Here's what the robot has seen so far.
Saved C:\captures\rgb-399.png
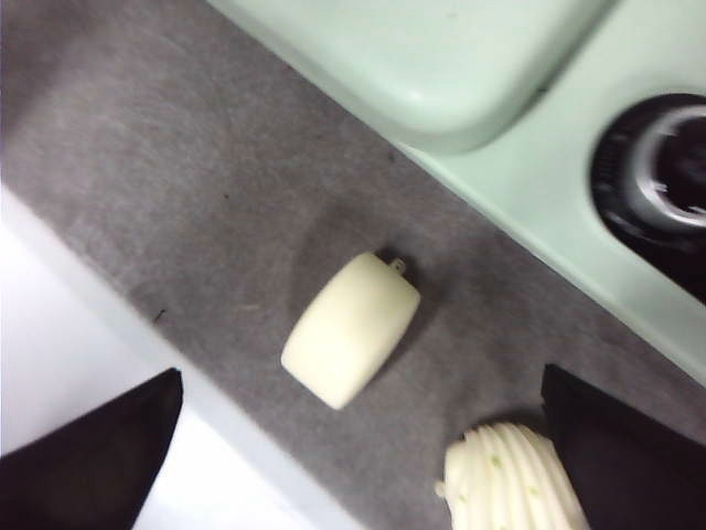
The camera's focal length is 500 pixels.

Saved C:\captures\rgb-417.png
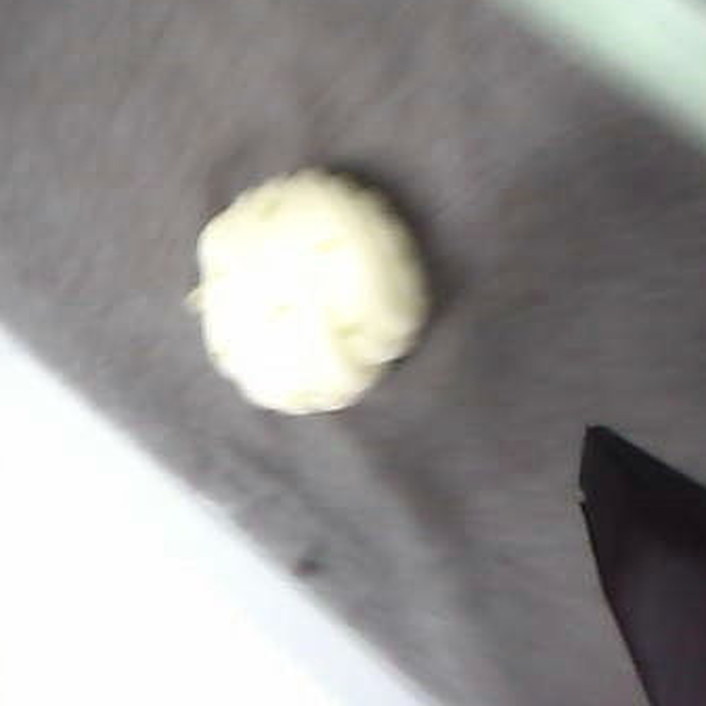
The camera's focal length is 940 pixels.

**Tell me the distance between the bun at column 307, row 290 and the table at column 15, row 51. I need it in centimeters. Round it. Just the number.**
11

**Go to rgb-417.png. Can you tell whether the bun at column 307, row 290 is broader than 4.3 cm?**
Yep.

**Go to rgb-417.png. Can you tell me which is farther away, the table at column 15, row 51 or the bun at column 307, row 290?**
table

